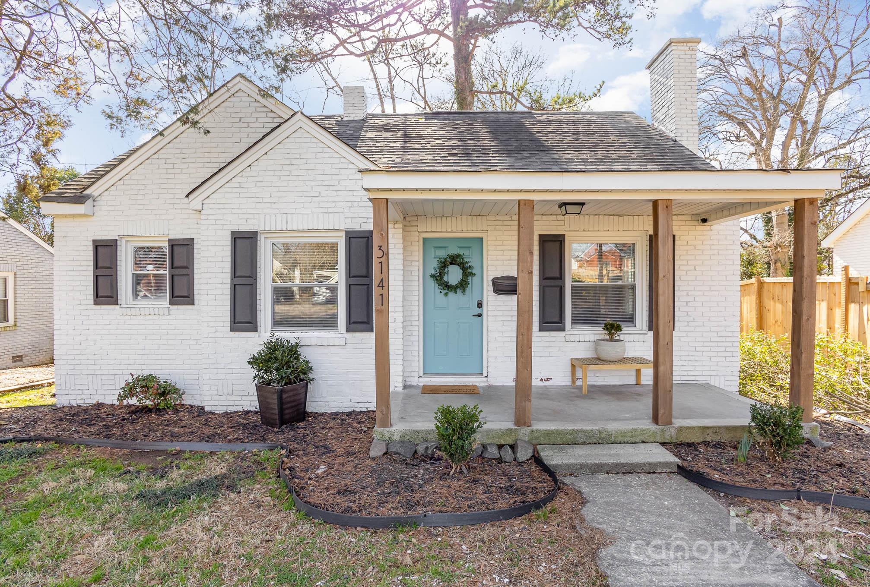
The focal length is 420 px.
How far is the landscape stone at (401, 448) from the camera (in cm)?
404.5
